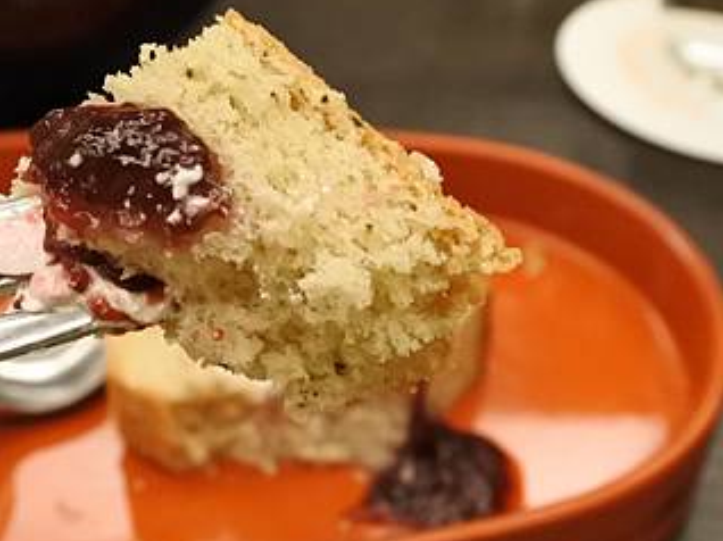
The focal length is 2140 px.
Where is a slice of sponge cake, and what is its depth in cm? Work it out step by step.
Pixel: (303, 230)
Edges: (158, 48), (426, 376)
Apparent span = √((426 - 158)² + (376 - 48)²) = 424 px
Real span ≈ 4.9 cm
Depth = focal length × real span / apparent span = 2140 × 4.9 / 424 = 24.7 cm
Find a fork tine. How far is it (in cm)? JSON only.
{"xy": [1, 337], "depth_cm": 24.3}
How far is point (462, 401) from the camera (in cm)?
34.8
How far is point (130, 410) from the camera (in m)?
0.335
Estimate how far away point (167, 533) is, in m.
0.326
